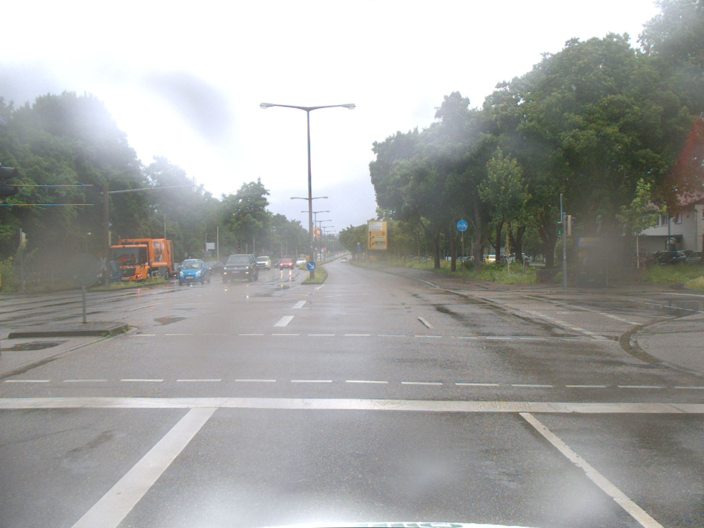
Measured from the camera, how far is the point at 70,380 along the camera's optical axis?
9.00m

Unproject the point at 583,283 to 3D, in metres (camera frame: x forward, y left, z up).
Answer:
(33.49, -10.99, -0.88)

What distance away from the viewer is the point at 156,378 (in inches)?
355

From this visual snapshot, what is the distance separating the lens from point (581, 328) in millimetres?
15592

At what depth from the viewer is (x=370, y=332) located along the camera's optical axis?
14211 mm

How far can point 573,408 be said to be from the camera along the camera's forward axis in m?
7.52

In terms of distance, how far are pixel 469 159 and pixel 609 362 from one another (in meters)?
35.7

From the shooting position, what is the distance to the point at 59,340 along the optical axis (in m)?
13.5

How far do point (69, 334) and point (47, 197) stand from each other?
2419 inches

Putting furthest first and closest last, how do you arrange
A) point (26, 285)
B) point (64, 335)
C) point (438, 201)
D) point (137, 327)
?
point (438, 201)
point (26, 285)
point (137, 327)
point (64, 335)

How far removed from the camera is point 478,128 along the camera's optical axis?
4710 cm

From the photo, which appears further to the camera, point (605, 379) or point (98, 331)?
point (98, 331)

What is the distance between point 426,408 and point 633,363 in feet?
17.2

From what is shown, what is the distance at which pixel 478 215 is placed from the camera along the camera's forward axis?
49.1 metres

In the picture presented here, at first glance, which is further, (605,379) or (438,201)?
(438,201)

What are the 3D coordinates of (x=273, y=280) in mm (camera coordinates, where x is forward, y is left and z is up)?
(41695, 4582, -933)

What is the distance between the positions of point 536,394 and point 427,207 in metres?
51.3

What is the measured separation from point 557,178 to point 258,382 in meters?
45.2

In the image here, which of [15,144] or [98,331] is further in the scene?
[15,144]

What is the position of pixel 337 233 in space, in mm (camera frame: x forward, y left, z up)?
(41797, 863, 1723)

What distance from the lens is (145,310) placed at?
20.8m

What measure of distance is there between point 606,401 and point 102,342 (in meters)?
9.23

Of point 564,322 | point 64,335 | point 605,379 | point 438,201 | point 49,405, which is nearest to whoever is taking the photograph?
point 49,405
